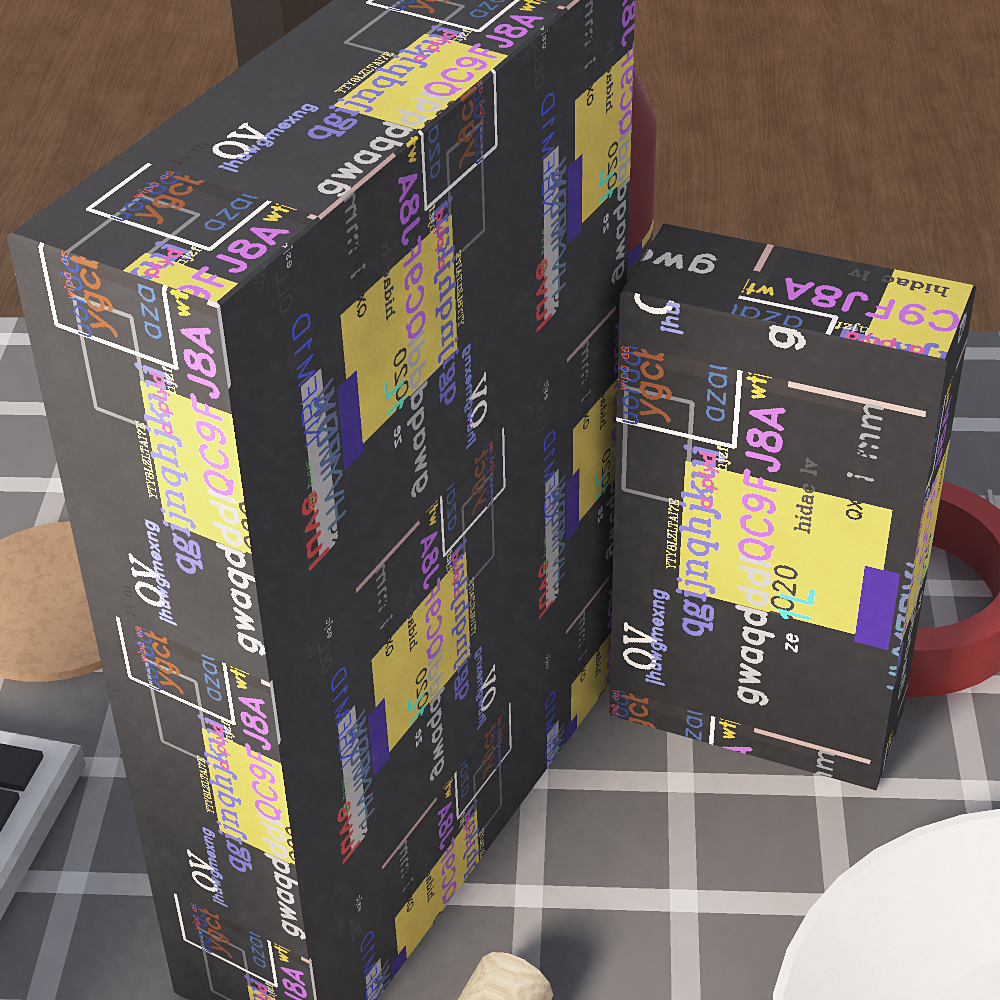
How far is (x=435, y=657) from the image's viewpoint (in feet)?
1.822

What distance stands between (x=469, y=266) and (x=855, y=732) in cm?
24.3

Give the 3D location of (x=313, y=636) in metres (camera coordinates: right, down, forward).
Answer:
(-0.047, 0.034, 0.484)

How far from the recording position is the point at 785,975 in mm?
576

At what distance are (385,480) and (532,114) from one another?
0.102 meters

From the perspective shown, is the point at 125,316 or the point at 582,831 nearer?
the point at 125,316

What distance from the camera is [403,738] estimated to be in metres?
0.554

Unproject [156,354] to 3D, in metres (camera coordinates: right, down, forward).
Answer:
(-0.075, -0.032, 0.418)

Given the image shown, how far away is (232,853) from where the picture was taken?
1.745ft

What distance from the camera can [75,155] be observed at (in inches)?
98.66

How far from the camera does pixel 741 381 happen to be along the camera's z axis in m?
0.573

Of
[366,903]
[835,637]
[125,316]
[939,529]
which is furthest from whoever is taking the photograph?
[939,529]

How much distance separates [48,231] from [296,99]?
0.247ft

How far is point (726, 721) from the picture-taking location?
66.8cm

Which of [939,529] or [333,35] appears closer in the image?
[333,35]

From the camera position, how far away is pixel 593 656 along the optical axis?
0.677 m

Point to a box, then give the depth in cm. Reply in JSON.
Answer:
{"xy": [777, 494], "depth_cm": 59.5}

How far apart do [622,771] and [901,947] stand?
0.118 m
